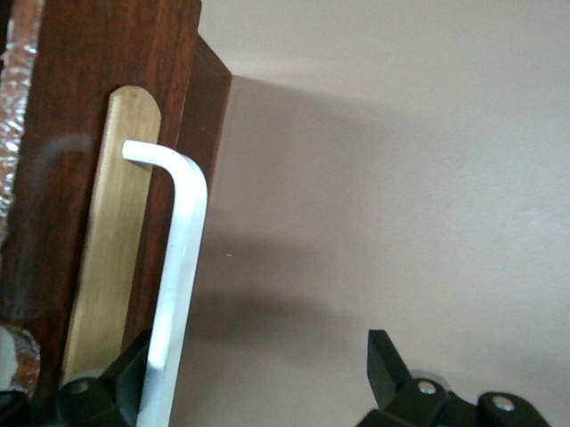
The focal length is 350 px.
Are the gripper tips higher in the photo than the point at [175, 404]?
yes

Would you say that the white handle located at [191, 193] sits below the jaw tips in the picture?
no

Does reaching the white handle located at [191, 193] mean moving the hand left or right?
left

